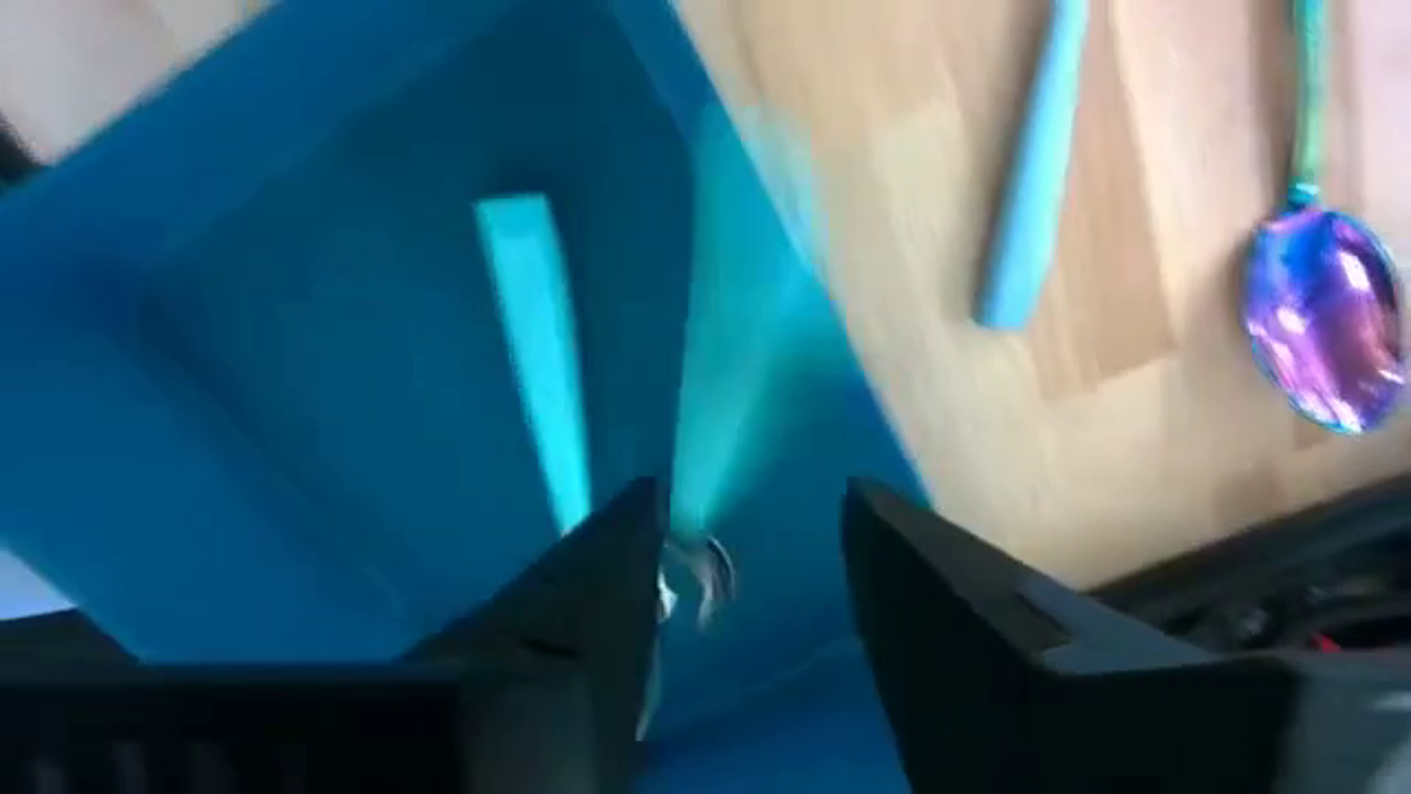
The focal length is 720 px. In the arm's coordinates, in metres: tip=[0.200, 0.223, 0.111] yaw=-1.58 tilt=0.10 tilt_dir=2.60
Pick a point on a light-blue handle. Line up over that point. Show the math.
Light-blue handle: pixel (1026, 232)
Going straight down, the gripper lands at: (759, 296)
Offset right in the picture ≈ 0.075 m
Offset up in the picture ≈ 0.019 m
Picture right, in the arm's axes = (cos(yaw), sin(yaw)) = (cos(-1.58), sin(-1.58)) = (-0.009, -1.000)
Picture up, in the arm's axes = (-sin(yaw), cos(yaw)) = (1.000, -0.009)
Move = offset right × picture right + offset up × picture up = 0.075 × (-0.009, -1.000) + 0.019 × (1.000, -0.009) = (0.018, -0.075) m
Target = tip + move = (0.200, 0.223) + (0.018, -0.075) = (0.218, 0.148) m
Length of the move = √(0.018² + (-0.075)²) = 0.077 m
Lined up already (within 0.02 m)? 0.077 ≥ 0.02, so no
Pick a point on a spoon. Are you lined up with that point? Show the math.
Spoon: pixel (1319, 276)
Going straight down, the gripper lands at: (759, 296)
Offset right in the picture ≈ 0.160 m
Offset up in the picture ≈ 0.007 m
Picture right, in the arm's axes = (cos(yaw), sin(yaw)) = (cos(-1.58), sin(-1.58)) = (-0.009, -1.000)
Picture up, in the arm's axes = (-sin(yaw), cos(yaw)) = (1.000, -0.009)
Move = offset right × picture right + offset up × picture up = 0.160 × (-0.009, -1.000) + 0.007 × (1.000, -0.009) = (0.006, -0.160) m
Target = tip + move = (0.200, 0.223) + (0.006, -0.160) = (0.206, 0.063) m
Length of the move = √(0.006² + (-0.160)²) = 0.160 m
Lined up (within 0.02 m)? 0.160 ≥ 0.02, so no
